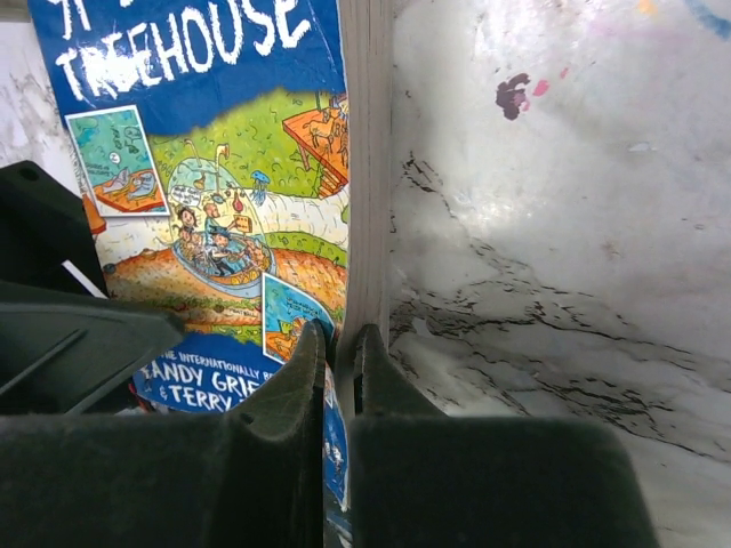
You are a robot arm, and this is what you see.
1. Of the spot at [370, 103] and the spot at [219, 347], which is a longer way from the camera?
the spot at [219, 347]
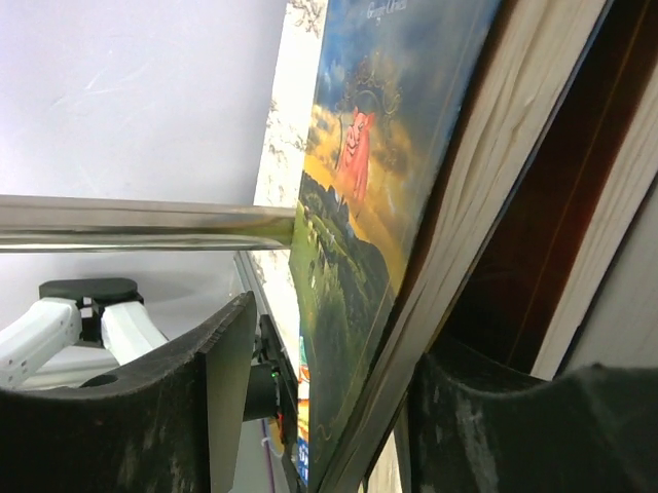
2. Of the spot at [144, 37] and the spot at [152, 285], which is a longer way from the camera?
the spot at [152, 285]
